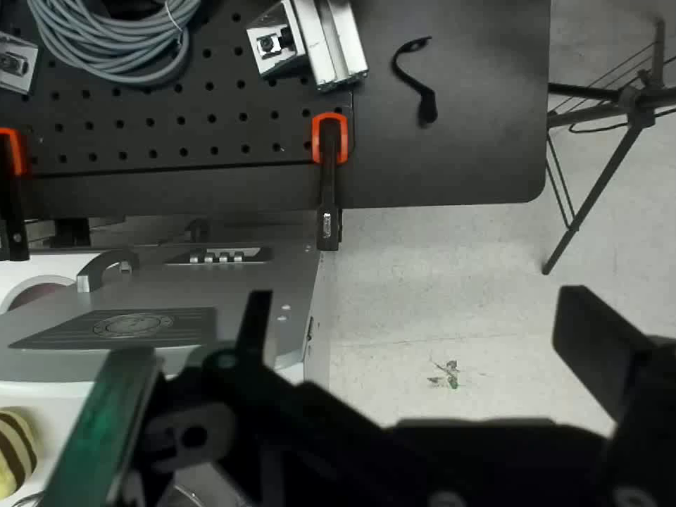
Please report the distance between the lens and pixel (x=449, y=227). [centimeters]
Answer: 110.9 centimetres
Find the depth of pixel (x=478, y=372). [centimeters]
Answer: 115.7 centimetres
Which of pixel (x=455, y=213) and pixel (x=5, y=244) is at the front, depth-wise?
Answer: pixel (x=5, y=244)
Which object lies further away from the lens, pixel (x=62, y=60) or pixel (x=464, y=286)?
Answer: pixel (x=464, y=286)
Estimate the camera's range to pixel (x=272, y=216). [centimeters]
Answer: 106.5 centimetres
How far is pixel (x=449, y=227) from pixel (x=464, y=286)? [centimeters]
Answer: 13.4 centimetres
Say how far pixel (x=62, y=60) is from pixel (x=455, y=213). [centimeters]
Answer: 84.7 centimetres
